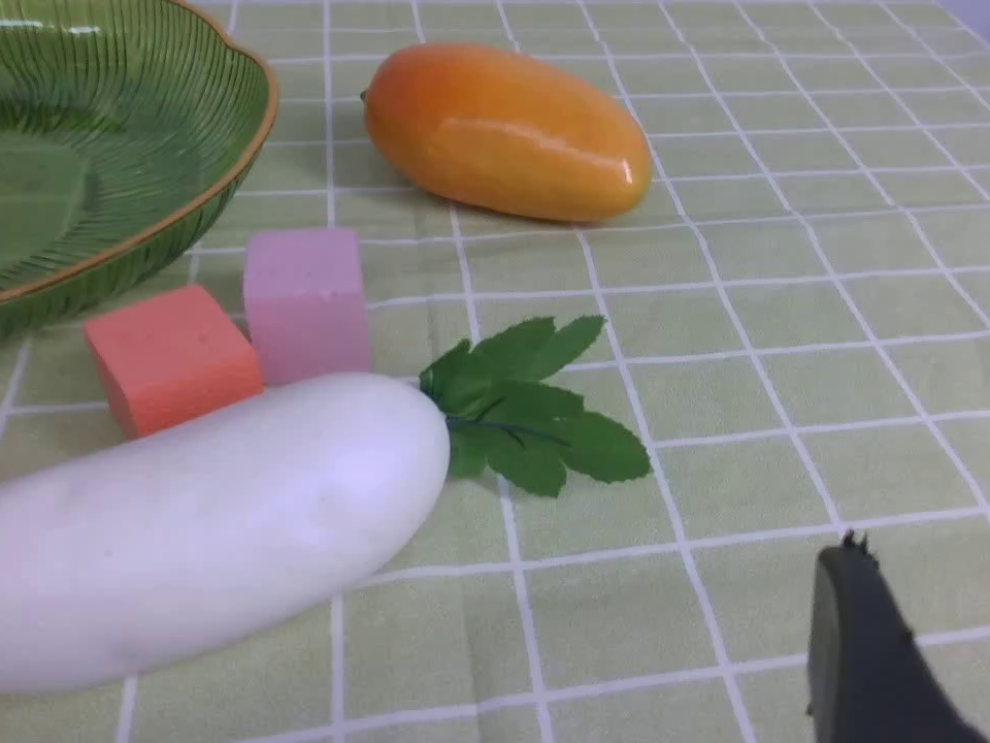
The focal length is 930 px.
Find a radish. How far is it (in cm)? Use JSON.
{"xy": [174, 531], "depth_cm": 20.0}
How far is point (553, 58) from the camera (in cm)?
49.5
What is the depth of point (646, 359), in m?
0.325
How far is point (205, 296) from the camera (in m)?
0.276
